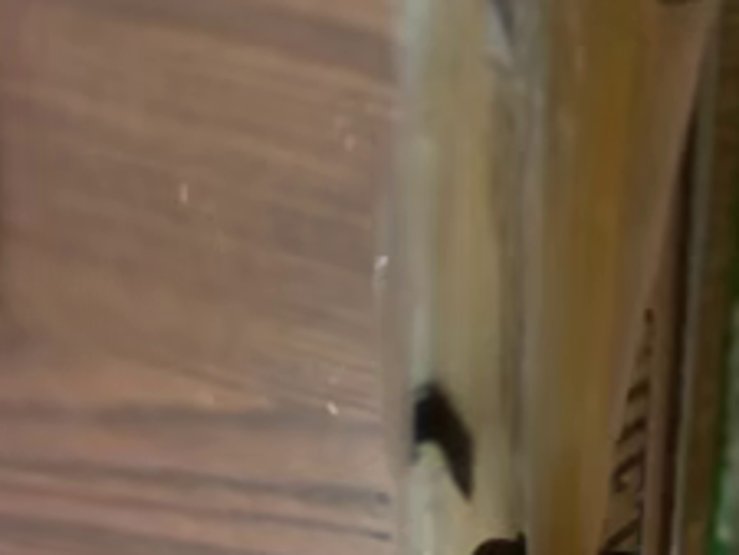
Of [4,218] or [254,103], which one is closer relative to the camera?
[254,103]

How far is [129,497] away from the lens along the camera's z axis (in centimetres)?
28.9

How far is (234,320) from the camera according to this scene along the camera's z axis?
0.258 metres

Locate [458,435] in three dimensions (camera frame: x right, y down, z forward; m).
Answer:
(0.021, 0.035, 0.244)

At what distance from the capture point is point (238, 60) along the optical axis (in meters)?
0.236

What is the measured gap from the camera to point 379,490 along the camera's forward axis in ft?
0.844

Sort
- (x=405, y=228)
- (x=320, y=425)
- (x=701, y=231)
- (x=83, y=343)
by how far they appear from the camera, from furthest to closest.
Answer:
(x=83, y=343), (x=320, y=425), (x=405, y=228), (x=701, y=231)

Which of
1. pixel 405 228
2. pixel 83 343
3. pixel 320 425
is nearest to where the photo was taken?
pixel 405 228

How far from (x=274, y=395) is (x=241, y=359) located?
1.1 centimetres

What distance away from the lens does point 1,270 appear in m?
0.282

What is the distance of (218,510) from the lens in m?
0.278

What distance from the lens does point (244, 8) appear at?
231 mm

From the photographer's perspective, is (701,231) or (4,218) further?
(4,218)

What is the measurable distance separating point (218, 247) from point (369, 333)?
4.0 cm

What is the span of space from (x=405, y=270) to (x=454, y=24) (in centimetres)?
5.5

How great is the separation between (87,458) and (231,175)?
0.090 metres

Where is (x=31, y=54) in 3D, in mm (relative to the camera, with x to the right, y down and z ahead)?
(-75, -51, 257)

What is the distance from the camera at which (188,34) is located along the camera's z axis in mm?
239

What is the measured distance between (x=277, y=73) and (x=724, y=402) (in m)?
0.117

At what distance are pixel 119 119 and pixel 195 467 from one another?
8.7 cm

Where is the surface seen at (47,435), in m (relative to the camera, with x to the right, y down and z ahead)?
(-0.079, 0.039, 0.293)

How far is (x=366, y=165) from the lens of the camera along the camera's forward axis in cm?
23.1

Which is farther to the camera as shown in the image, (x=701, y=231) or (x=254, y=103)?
(x=254, y=103)
